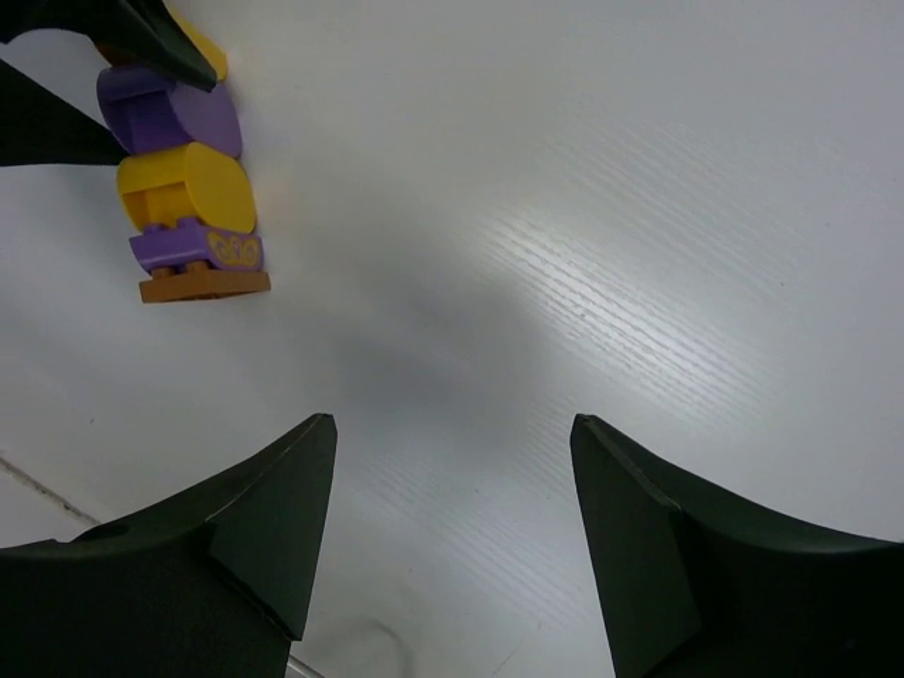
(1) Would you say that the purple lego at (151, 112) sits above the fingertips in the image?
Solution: Yes.
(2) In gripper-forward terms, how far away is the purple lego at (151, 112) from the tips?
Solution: It's 14.6 cm.
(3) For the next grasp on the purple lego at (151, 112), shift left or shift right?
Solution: Looks like left.
